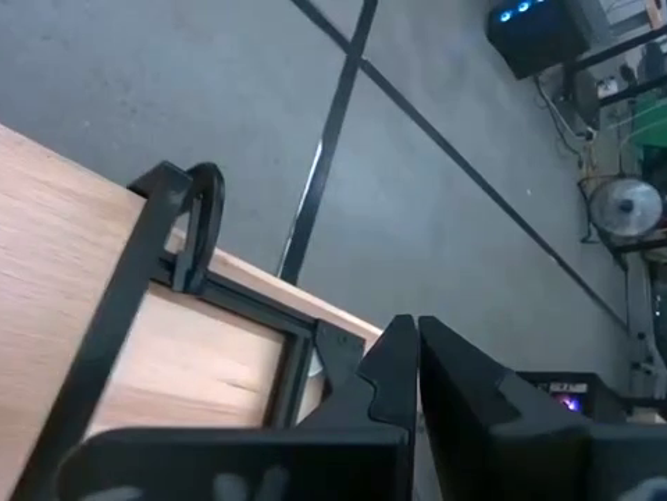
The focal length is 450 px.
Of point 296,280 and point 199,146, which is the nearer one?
point 199,146

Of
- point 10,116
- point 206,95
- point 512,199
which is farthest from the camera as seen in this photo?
point 512,199

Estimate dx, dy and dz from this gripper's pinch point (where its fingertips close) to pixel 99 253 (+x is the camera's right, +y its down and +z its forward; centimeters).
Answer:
(-10.5, -1.8, 6.4)

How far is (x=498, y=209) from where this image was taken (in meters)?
2.505

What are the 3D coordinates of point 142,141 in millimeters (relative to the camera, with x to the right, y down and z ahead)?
(-503, -289, 1242)

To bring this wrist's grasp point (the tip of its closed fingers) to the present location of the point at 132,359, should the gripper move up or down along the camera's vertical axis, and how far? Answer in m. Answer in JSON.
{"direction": "down", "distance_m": 0.054}

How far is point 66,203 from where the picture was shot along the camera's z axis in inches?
6.61

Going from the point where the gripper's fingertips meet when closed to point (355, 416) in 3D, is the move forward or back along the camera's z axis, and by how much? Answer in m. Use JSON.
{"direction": "back", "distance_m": 0.047}

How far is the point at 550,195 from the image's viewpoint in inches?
119.89

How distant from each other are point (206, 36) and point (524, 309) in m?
2.120

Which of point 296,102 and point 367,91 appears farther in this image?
point 367,91

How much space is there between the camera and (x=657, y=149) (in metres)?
4.165

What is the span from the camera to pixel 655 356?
3779 millimetres

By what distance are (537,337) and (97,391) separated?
9.171 feet

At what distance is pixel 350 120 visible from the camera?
1800 mm

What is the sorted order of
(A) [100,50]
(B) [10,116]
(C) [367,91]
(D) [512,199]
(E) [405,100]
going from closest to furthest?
(B) [10,116], (A) [100,50], (C) [367,91], (E) [405,100], (D) [512,199]

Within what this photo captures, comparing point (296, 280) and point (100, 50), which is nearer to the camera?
point (100, 50)

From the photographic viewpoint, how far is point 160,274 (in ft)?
1.068

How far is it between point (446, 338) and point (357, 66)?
1.963 metres

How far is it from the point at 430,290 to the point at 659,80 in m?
2.810

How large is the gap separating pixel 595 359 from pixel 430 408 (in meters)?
3.642

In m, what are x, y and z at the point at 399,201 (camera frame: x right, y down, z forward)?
(0.286, -0.212, 1.930)

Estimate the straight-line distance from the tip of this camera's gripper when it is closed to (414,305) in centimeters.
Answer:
183.2

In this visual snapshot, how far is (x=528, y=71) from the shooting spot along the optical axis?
114.49 inches

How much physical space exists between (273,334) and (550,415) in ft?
1.129

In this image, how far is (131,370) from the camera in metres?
0.313

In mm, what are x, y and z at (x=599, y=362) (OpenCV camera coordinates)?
(1964, 826, 3159)
